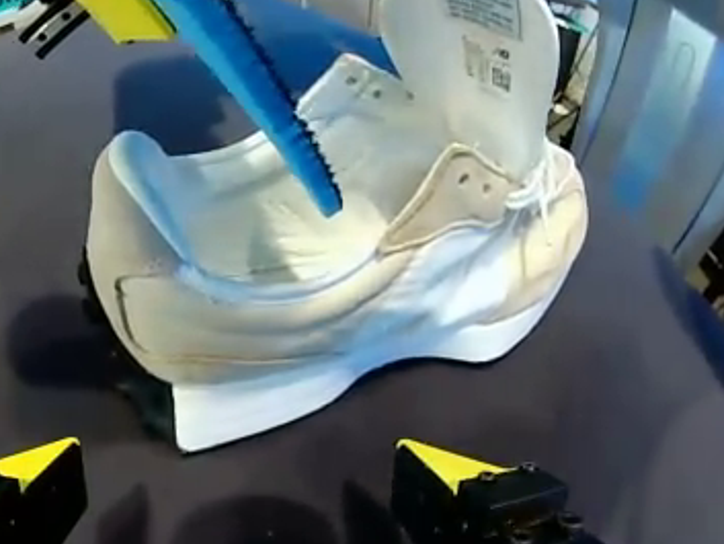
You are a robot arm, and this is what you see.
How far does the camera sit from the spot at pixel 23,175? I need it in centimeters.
26.9
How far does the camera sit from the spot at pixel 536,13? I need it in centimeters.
11.5
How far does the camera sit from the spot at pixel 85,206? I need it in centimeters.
25.5
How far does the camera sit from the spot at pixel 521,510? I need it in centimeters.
7.6
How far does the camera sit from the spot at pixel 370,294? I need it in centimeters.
13.9
